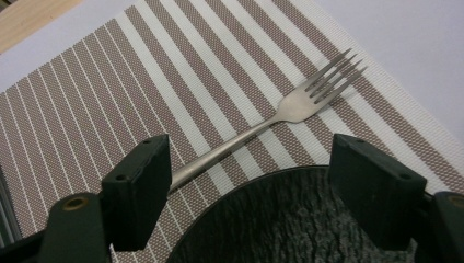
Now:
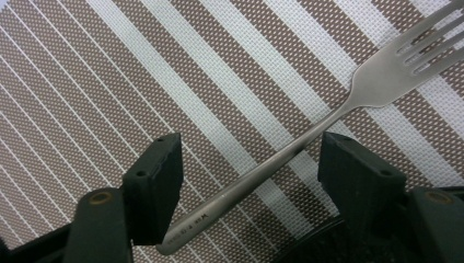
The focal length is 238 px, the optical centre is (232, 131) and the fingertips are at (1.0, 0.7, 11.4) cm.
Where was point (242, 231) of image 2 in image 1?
[198, 209]
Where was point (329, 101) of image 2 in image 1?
[265, 116]
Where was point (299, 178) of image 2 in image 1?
[239, 164]
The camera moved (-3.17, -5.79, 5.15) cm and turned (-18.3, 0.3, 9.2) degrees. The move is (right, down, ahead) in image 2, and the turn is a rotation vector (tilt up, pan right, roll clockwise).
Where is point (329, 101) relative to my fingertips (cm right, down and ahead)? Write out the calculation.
In image 1: (265, 116)
Lens distortion: small
With the camera's turn undone = (265, 116) rotated by (18.3, -0.3, -9.2) degrees = (257, 30)
Parallax in x = 257 − 329 = -72 px
Pixels from centre = 257 − 232 = 25 px
Depth = (focal length × move right − pixels from centre × move ahead) ÷ parallax = (238 × (-3.17) − 25 × 5.15) ÷ (-72) = (-754.46 − 128.75) ÷ (-72) = -883.21 ÷ (-72) = 12.3 cm
Right of the camera = (x − centre x) × depth ÷ focal length = (329 − 232) × 12.3 ÷ 238 = 5.0 cm
Down from the camera = (y − centre y) × depth ÷ focal length = (101 − 131) × 12.3 ÷ 238 = -1.6 cm
From the fingertips = (right, down, depth) − fingertips = (5.0, -1.6, 12.3) − (1.0, 0.7, 11.4) = (4.0, -2.3, 0.9) cm
Is that point where the fingertips would close? no
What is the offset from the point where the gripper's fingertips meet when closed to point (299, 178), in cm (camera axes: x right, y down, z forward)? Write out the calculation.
In image 1: (239, 164)
Lens distortion: small
With the camera's turn undone = (239, 164) rotated by (18.3, -0.3, -9.2) degrees = (237, 86)
Parallax in y = 86 − 178 = -92 px
Pixels from centre = 86 − 131 = -45 px
Depth = (focal length × move down − pixels from centre × move ahead) ÷ parallax = (238 × (-5.79) − (-45) × 5.15) ÷ (-92) = (-1378.02 − (-231.75)) ÷ (-92) = -1146.27 ÷ (-92) = 12.5 cm
Right of the camera = (x − centre x) × depth ÷ focal length = (299 − 232) × 12.5 ÷ 238 = 3.5 cm
Down from the camera = (y − centre y) × depth ÷ focal length = (178 − 131) × 12.5 ÷ 238 = 2.5 cm
From the fingertips = (right, down, depth) − fingertips = (3.5, 2.5, 12.5) − (1.0, 0.7, 11.4) = (2.5, 1.8, 1.1) cm
Is that point where the fingertips would close? no
